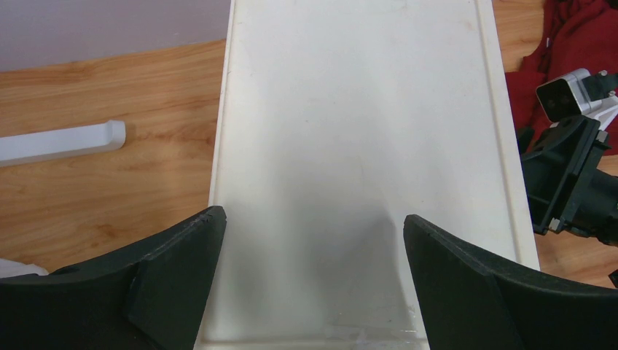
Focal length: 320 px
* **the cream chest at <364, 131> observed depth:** 18 centimeters
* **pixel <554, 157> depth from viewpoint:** 26 centimeters
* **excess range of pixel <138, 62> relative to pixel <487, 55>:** 23 centimeters
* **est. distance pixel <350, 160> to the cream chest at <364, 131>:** 2 centimeters
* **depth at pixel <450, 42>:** 20 centimeters
